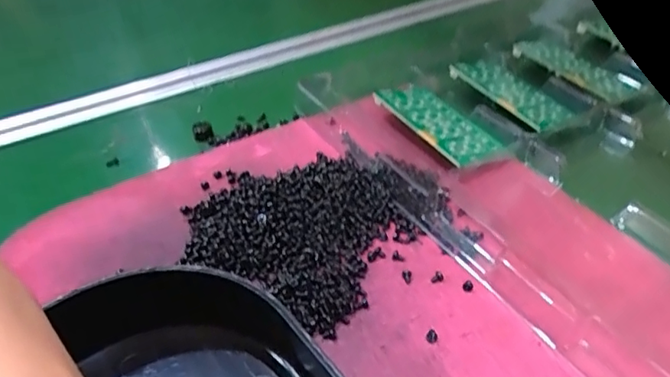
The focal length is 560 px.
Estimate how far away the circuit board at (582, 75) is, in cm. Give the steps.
Opposite edges: (518, 42), (631, 98)
Real size: about 9.6 cm
Size in pixels = sqrt((631 - 518)^2 + (98 - 42)^2) = 126 px
Depth = focal length * real size / size in pixels = 560 * 9.6 / 126 = 42.7 cm
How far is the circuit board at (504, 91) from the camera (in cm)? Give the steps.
Opposite edges: (460, 62), (561, 126)
Real size: about 8.6 cm
Size in pixels = sqrt((561 - 460)^2 + (126 - 62)^2) = 120 px
Depth = focal length * real size / size in pixels = 560 * 8.6 / 120 = 40.1 cm
